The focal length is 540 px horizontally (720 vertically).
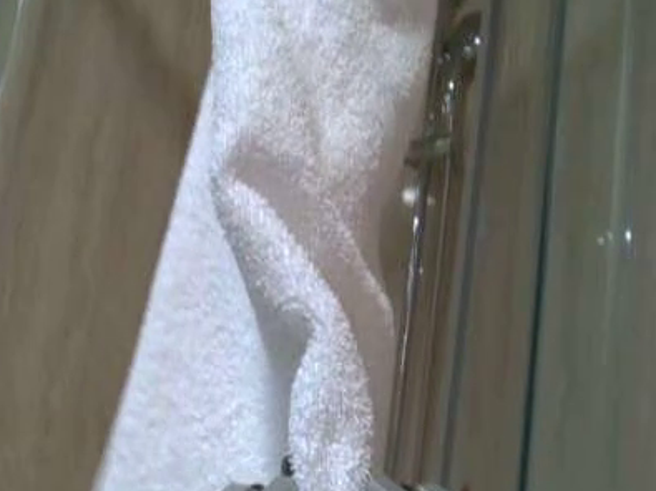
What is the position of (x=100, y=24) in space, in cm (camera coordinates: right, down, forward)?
(-46.4, -33.7, 109.3)

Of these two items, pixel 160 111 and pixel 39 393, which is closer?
pixel 39 393

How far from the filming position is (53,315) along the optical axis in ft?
3.251

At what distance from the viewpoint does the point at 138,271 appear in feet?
3.620

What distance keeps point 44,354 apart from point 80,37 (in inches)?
18.64

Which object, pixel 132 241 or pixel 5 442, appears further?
pixel 132 241

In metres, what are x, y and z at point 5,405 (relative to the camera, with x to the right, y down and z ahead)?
(-0.582, 0.216, 0.927)

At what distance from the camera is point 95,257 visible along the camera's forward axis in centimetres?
104.9

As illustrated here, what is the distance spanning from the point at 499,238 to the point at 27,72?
0.900 meters

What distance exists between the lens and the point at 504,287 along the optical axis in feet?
3.204

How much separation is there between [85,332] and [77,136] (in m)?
0.290

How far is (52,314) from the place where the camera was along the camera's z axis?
0.991 m

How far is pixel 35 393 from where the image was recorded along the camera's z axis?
959 millimetres

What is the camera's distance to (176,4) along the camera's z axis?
1.199 m

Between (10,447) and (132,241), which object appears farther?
(132,241)

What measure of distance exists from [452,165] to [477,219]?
10.1 centimetres

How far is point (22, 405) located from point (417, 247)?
791 millimetres

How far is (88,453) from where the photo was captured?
1.009 meters

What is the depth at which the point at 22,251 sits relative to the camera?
968mm

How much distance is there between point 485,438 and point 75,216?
826 mm

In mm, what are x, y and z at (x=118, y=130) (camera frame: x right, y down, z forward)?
(-431, -178, 1098)
